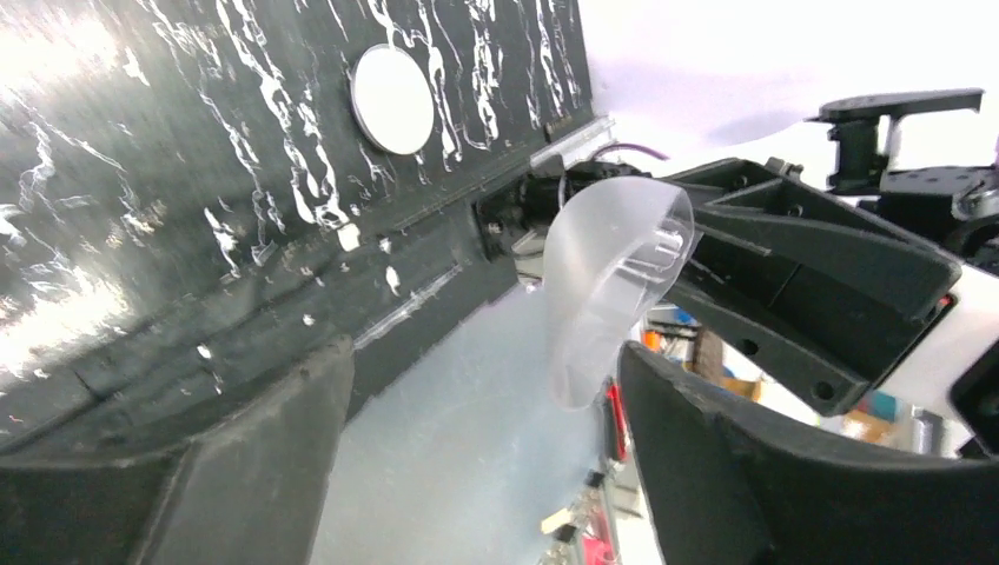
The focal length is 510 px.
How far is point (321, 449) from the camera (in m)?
0.12
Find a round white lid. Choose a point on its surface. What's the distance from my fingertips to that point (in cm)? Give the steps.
Where the fingertips would meet: at (482, 348), depth ≈ 14.9 cm
Round white lid: at (394, 82), depth ≈ 43.4 cm
Forward = object depth − fingertip depth = 43.4 − 14.9 = 28.5 cm
Right of the fingertips ≈ -8.0 cm
Down from the fingertips ≈ -19.3 cm
Distance = √(forward² + right² + down²) = √(28.5² + (-8.0)² + (-19.3)²) = 35.3 cm
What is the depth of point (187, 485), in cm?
6.9
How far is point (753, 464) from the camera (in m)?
0.07
